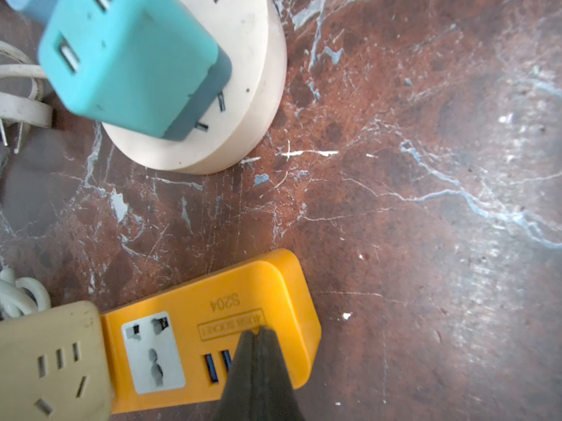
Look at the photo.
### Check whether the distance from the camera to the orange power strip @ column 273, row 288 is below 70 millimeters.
no

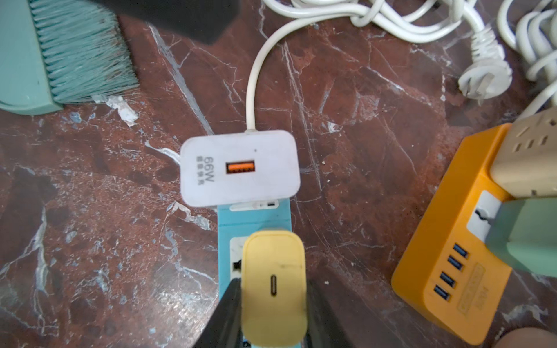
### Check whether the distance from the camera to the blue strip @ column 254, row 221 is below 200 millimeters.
yes

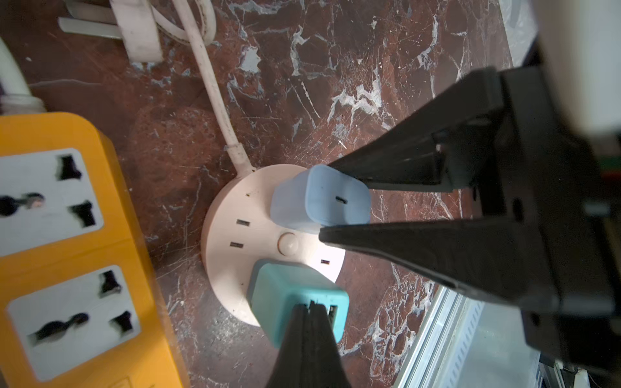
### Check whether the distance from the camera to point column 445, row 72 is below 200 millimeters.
no

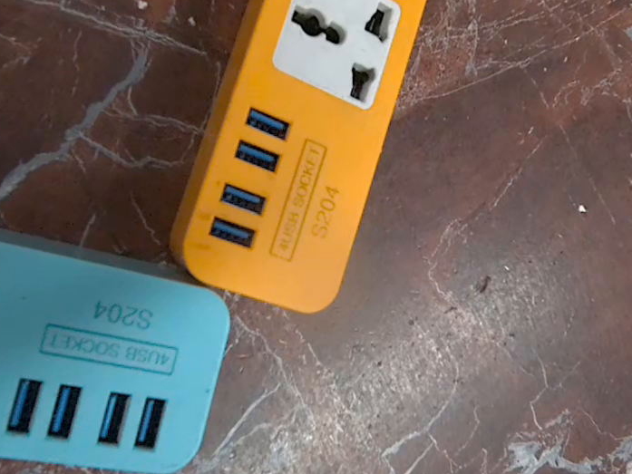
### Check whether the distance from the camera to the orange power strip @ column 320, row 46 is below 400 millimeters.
yes

